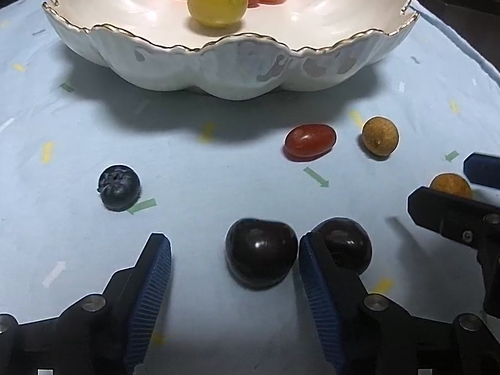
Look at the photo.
ok so the dark cherry at (261, 250) and the bowl, which one is further away from the camera in this shot
Answer:
The bowl.
how wide the dark cherry at (261, 250) is?
Answer:
Approx. 2.7 centimeters.
